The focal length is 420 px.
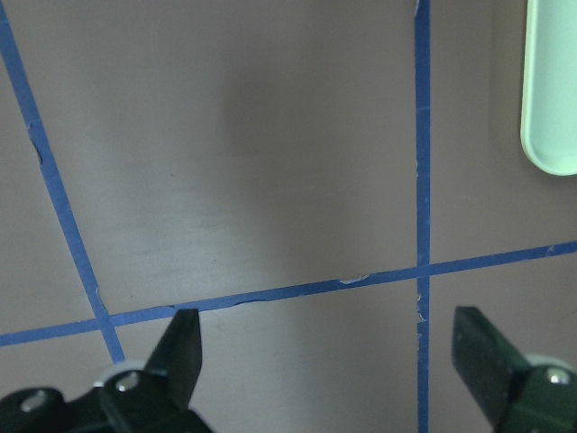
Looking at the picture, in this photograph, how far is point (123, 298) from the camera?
303mm

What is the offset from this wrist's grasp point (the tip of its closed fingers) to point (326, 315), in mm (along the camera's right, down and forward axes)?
(12, 38, 165)

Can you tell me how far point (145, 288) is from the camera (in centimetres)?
30.2

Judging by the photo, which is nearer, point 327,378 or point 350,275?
point 350,275

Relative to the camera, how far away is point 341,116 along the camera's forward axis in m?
0.270

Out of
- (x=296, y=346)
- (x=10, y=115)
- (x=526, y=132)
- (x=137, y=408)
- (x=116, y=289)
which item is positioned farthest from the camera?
(x=296, y=346)

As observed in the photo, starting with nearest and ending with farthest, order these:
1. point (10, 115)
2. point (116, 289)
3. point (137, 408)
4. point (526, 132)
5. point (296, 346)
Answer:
point (137, 408) < point (10, 115) < point (526, 132) < point (116, 289) < point (296, 346)

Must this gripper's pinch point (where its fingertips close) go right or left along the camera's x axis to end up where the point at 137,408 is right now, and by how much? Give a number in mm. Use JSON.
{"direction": "left", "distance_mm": 45}

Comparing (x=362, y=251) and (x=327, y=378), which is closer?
(x=362, y=251)

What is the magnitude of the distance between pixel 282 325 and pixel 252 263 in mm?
58

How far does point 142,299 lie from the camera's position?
0.305 m

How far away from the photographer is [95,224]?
0.281 meters

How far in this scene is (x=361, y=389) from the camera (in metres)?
0.355

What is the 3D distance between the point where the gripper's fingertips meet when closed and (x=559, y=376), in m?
0.080

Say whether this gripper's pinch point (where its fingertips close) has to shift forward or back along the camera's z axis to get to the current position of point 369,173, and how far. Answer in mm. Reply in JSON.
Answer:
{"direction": "forward", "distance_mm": 127}

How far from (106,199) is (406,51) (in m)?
0.212

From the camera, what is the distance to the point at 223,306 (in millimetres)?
313

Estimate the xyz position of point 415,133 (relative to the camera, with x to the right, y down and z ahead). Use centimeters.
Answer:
(7.9, -5.4, 27.9)

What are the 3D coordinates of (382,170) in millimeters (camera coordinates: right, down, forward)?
(59, -31, 286)

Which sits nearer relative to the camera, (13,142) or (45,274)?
(13,142)

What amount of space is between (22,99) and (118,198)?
0.257 ft

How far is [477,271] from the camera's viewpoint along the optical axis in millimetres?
324

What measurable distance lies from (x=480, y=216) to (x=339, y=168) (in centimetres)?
11.2

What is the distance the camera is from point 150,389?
0.320 feet

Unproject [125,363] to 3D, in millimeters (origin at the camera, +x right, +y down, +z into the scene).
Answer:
(-130, 114, 322)

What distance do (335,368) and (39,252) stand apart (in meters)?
0.237

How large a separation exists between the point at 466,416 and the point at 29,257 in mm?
380
